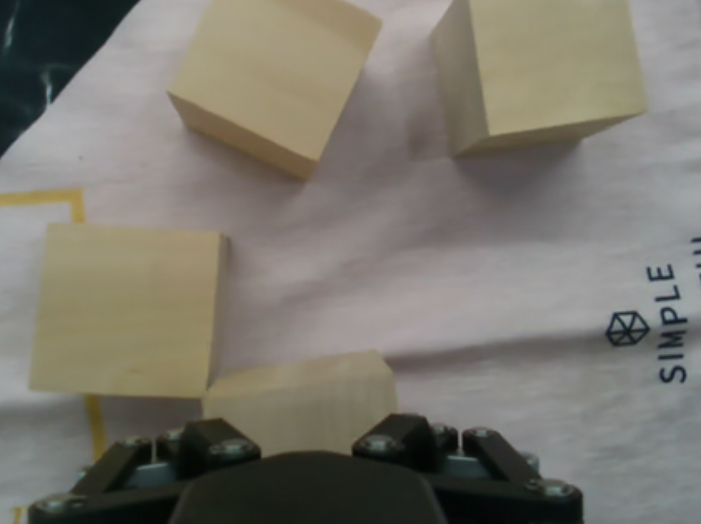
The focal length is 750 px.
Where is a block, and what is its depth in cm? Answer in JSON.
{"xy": [283, 40], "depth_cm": 27.0}
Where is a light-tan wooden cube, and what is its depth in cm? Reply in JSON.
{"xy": [132, 280], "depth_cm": 26.2}
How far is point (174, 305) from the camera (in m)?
0.262
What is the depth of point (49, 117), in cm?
32.1
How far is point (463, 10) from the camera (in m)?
0.284
